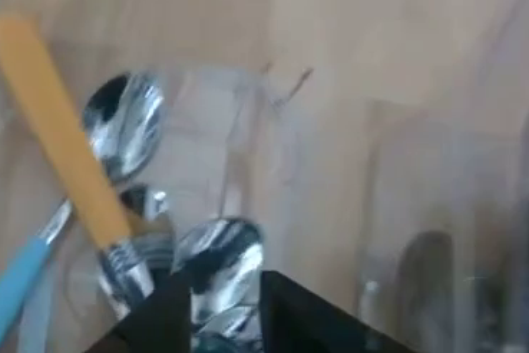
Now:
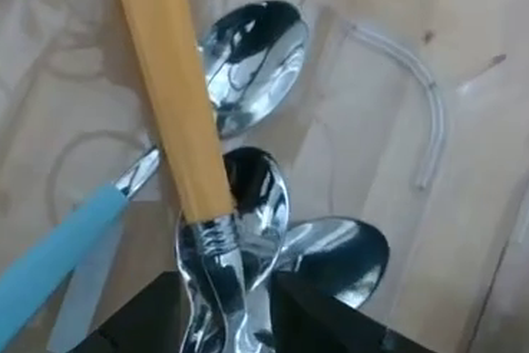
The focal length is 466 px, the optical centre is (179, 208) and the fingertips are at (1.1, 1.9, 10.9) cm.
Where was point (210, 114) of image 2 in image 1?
[99, 167]
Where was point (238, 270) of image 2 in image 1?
[146, 276]
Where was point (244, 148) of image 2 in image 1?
[134, 186]
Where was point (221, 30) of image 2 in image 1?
[94, 105]
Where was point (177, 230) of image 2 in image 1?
[96, 258]
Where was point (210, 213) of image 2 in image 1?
[112, 238]
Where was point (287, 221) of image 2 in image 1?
[177, 231]
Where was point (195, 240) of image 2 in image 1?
[107, 261]
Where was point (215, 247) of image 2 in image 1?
[123, 263]
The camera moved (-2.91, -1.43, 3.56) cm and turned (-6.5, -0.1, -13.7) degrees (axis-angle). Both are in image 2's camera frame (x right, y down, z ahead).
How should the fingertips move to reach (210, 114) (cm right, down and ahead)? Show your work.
Same point in image 1: (99, 167)
Lens distortion: small
With the camera's turn undone = (99, 167) rotated by (6.5, 0.1, 13.7) degrees = (117, 95)
Shift in x = 117 − 210 = -93 px
Pixels from centre = 117 − 179 = -62 px
Depth = (focal length × move right − pixels from centre × move ahead) ÷ shift = (466 × (-2.91) − (-62) × 3.56) ÷ (-93) = (-1356.06 − (-220.72)) ÷ (-93) = -1135.34 ÷ (-93) = 12.2 cm
Right of the camera = (x − centre x) × depth ÷ focal length = (210 − 179) × 12.2 ÷ 466 = 0.8 cm
Down from the camera = (y − centre y) × depth ÷ focal length = (114 − 208) × 12.2 ÷ 466 = -2.5 cm
From the fingertips = (right, down, depth) − fingertips = (0.8, -2.5, 12.2) − (1.1, 1.9, 10.9) = (-0.3, -4.4, 1.3) cm
Between the fingers? no
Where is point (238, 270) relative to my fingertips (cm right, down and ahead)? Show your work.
Same point in image 1: (146, 276)
Lens distortion: small
With the camera's turn undone = (146, 276) rotated by (6.5, 0.1, 13.7) degrees = (138, 214)
Shift in x = 138 − 238 = -100 px
Pixels from centre = 138 − 179 = -41 px
Depth = (focal length × move right − pixels from centre × move ahead) ÷ shift = (466 × (-2.91) − (-41) × 3.56) ÷ (-100) = (-1356.06 − (-145.96)) ÷ (-100) = -1210.1 ÷ (-100) = 12.1 cm
Right of the camera = (x − centre x) × depth ÷ focal length = (238 − 179) × 12.1 ÷ 466 = 1.5 cm
Down from the camera = (y − centre y) × depth ÷ focal length = (270 − 208) × 12.1 ÷ 466 = 1.6 cm
From the fingertips = (right, down, depth) − fingertips = (1.5, 1.6, 12.1) − (1.1, 1.9, 10.9) = (0.4, -0.3, 1.2) cm
Between the fingers? maybe
